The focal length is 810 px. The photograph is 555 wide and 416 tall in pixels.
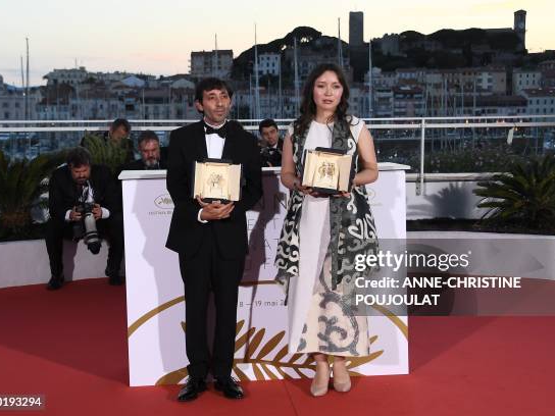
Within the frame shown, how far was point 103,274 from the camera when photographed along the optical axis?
26.3 feet

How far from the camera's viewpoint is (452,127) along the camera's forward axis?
10732 mm

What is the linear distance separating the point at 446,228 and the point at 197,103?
190 inches

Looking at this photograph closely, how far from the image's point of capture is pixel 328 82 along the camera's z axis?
420cm

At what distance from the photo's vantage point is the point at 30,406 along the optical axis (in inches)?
170

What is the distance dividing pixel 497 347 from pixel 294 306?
5.81 ft

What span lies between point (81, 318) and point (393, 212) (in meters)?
2.95

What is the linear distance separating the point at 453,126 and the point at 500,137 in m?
1.64

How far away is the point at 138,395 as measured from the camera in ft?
14.6

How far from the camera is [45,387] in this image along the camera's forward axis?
15.2ft

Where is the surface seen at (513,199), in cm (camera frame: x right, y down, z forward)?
(238, -9, 818)

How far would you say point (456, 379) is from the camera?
15.2 ft

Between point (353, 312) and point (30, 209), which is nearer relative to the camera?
point (353, 312)

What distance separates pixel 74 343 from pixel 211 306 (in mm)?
1500

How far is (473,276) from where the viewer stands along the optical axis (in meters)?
7.75

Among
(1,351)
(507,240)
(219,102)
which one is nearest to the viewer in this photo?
(219,102)

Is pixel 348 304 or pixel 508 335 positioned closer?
pixel 348 304

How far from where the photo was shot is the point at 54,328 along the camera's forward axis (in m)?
6.09

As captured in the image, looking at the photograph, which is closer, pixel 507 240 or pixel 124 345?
pixel 124 345

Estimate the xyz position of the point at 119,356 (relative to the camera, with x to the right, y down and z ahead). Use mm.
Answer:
(-1017, 958, 5270)

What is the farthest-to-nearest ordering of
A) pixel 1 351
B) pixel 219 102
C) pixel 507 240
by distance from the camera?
pixel 507 240
pixel 1 351
pixel 219 102

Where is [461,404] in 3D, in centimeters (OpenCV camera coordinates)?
(96, 102, 422)

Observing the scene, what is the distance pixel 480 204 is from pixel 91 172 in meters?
3.97
